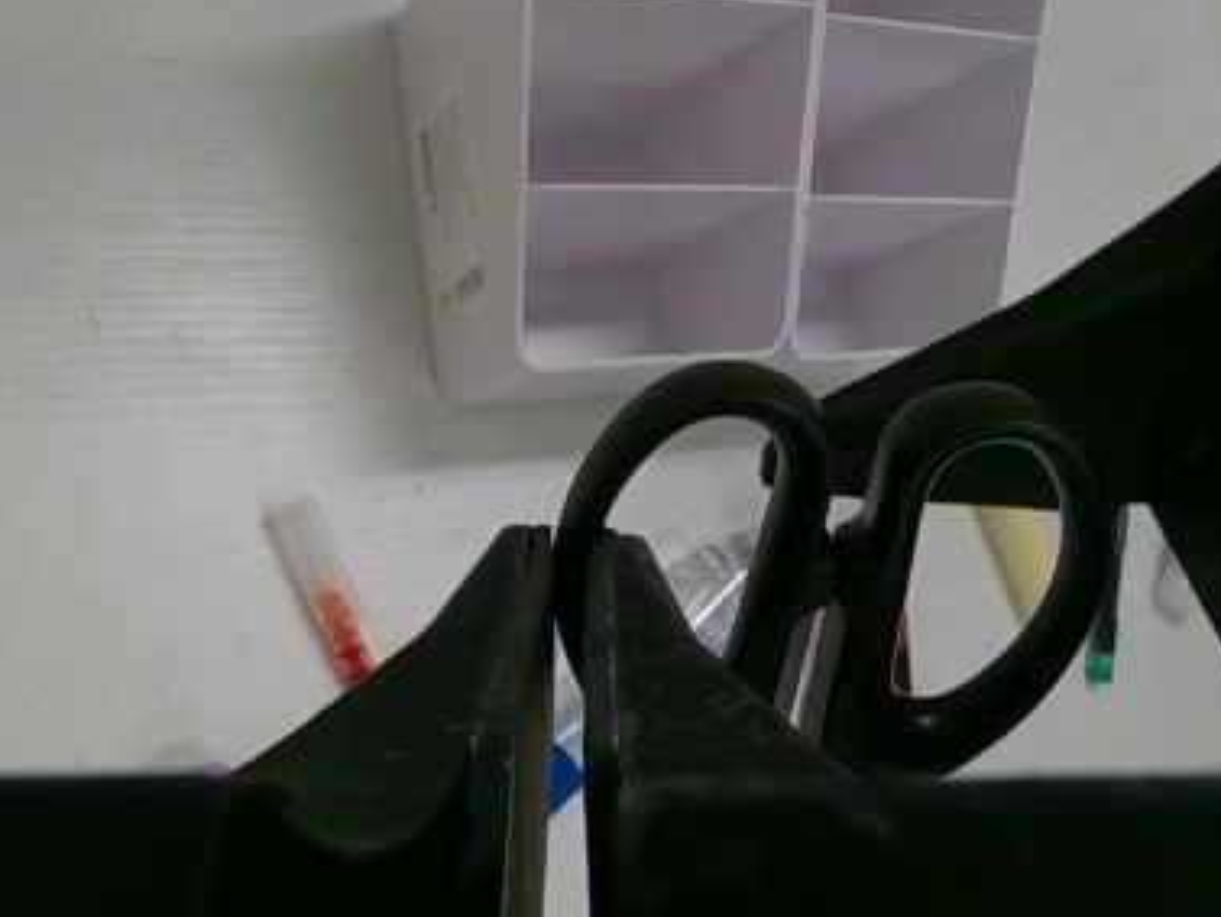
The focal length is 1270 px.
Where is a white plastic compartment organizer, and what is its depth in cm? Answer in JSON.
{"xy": [707, 137], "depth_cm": 42.5}
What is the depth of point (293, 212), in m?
0.409
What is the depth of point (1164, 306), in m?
0.175
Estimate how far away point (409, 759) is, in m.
0.082
